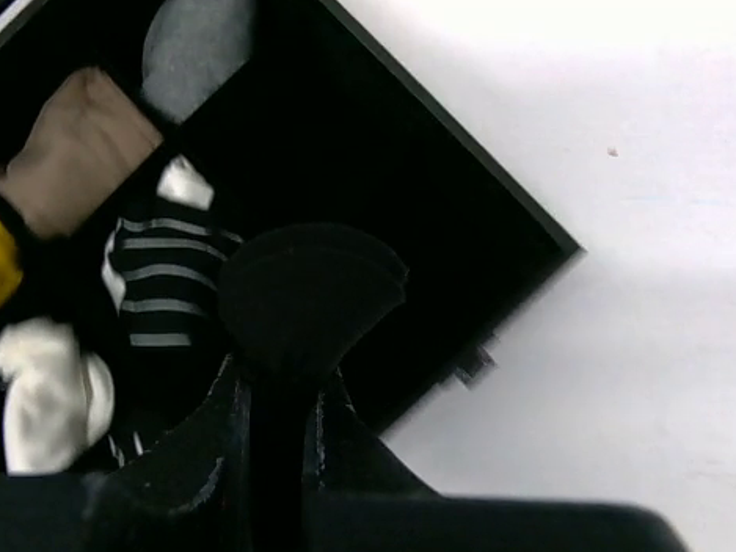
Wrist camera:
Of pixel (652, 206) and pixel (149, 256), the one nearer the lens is pixel (149, 256).
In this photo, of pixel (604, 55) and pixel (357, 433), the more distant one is pixel (604, 55).
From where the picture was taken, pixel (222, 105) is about 0.283 meters away.
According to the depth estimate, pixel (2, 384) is 0.283 meters from the camera.
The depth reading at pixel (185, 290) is 0.280 meters.
